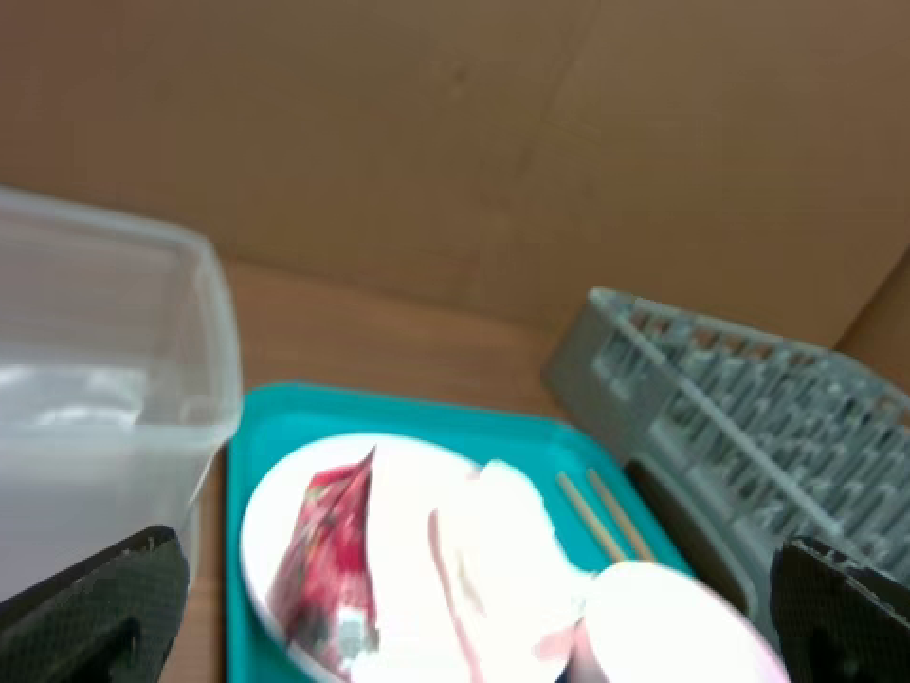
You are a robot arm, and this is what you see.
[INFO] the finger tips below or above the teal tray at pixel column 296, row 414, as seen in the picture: Below
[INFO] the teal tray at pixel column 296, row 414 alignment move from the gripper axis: 13 centimeters to the left, 16 centimeters down
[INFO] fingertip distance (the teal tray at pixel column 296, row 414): 35 centimeters
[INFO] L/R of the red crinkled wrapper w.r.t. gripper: Left
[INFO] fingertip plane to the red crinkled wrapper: 12 centimeters
